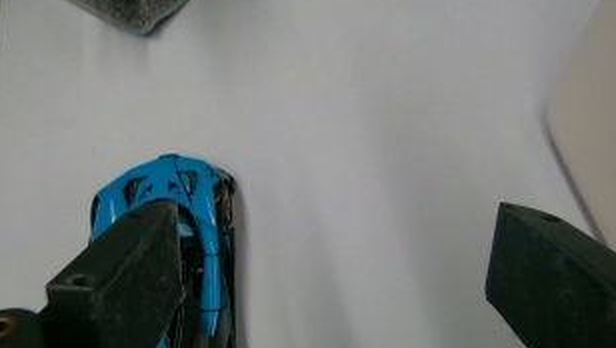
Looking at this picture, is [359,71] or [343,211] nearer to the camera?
[343,211]

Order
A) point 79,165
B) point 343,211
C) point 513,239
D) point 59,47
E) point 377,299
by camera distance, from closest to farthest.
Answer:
point 513,239
point 377,299
point 343,211
point 79,165
point 59,47

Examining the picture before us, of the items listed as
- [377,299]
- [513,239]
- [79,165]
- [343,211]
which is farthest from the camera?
[79,165]

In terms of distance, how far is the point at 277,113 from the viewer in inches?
10.13

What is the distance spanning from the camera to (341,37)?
0.284 meters

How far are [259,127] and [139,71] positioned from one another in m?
0.096

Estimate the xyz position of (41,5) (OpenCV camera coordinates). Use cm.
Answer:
(-20.1, -12.7, 32.4)

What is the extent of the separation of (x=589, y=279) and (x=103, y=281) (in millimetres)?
79

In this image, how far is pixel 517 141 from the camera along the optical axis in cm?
23.6

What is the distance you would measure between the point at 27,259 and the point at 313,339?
15.7 centimetres

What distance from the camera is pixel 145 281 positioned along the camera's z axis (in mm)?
79

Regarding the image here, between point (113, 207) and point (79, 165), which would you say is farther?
point (79, 165)

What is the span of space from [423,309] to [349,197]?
0.216 feet

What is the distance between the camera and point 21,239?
228 millimetres

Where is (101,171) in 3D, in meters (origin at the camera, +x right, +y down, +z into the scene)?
(-0.120, -0.002, 0.246)

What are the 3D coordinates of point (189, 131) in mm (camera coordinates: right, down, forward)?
(-70, -25, 256)

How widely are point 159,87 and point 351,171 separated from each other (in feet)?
0.443

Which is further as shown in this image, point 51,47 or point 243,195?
point 51,47

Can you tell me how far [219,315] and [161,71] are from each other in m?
0.172

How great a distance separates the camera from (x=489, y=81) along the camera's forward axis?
258 mm

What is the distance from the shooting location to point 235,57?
0.925 ft

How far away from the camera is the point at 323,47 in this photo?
0.281 meters

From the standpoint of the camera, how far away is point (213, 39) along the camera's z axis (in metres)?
0.291
